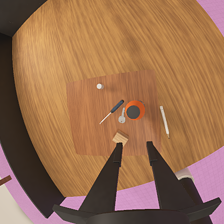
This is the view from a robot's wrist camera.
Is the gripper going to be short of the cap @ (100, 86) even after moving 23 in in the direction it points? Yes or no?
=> no
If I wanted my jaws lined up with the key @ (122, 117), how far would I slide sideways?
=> left by 1.3 in
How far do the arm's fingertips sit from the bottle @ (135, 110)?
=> roughly 4.3 in
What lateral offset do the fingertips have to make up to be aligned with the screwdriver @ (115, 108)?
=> left by 2.3 in
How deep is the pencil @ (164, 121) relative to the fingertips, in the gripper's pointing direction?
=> roughly 8.6 in
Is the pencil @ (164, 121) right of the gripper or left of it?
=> right
